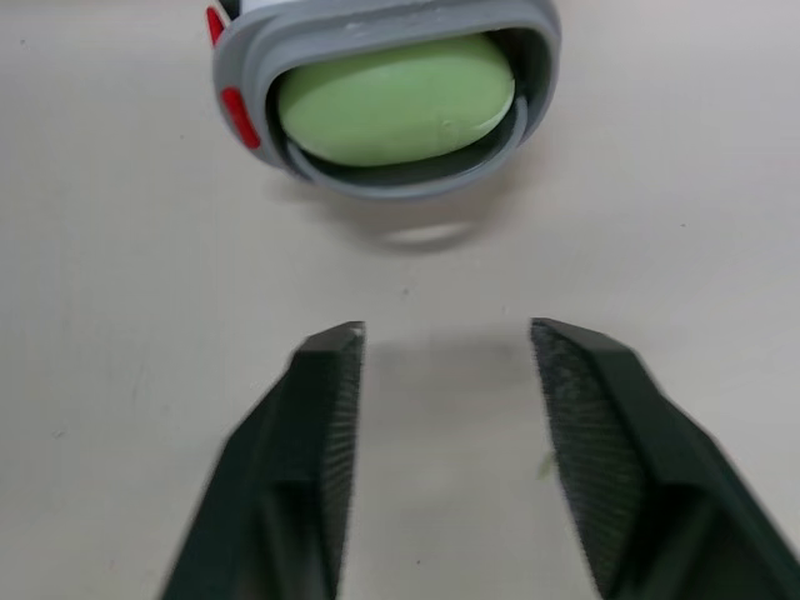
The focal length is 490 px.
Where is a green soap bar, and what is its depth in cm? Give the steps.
Pixel: (413, 103)
Opposite edges: (284, 126), (512, 84)
Size in the image = √((512 - 284)² + (126 - 84)²) = 232 px
Real size ≈ 4.6 cm
Distance = focal length · real size / size in the image = 490 · 4.6 / 232 = 9.7 cm
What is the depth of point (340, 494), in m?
0.07
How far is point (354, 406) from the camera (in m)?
0.08
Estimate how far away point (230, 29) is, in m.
0.09
